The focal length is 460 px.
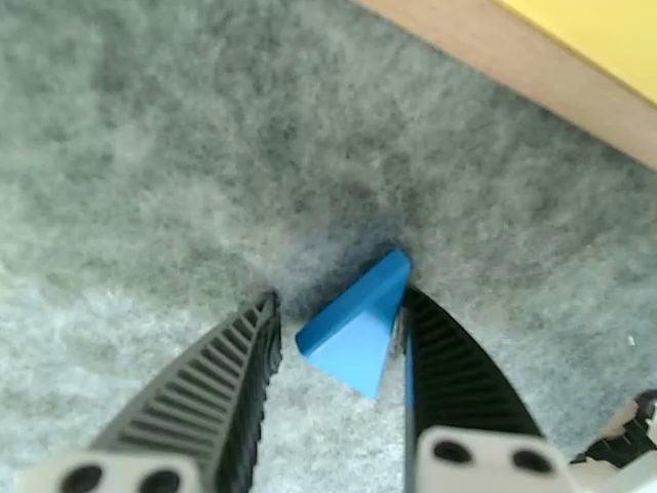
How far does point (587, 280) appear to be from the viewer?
14.0 cm

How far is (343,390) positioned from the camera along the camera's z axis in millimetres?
142

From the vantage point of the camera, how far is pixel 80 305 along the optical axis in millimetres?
101

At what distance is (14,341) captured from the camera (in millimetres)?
102

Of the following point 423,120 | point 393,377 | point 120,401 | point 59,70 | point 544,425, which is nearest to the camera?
point 59,70

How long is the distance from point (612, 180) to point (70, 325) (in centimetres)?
13.5

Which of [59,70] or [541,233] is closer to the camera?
[59,70]

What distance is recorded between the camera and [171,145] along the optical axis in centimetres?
8.6

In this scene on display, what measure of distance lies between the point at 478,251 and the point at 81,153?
93mm

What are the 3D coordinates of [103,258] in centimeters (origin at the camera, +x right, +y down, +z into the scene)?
(-4.6, 0.2, 9.6)

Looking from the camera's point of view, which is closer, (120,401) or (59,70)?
(59,70)

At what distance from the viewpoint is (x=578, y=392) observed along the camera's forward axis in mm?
179

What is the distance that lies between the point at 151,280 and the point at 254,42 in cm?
5.4

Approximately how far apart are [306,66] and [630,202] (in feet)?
0.319

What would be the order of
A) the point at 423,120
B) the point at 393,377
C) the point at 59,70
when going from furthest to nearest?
the point at 393,377 > the point at 423,120 > the point at 59,70

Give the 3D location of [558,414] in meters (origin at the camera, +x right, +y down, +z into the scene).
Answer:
(0.092, 0.066, 0.185)

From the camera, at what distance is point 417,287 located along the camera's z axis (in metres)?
0.123

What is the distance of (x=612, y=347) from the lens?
16.7 cm

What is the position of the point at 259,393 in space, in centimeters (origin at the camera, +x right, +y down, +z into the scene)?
(-1.5, 3.2, 10.2)

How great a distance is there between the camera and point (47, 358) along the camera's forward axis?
0.350ft

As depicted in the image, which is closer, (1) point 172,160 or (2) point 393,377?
(1) point 172,160

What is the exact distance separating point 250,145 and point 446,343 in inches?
2.32

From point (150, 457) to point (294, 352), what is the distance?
57 mm
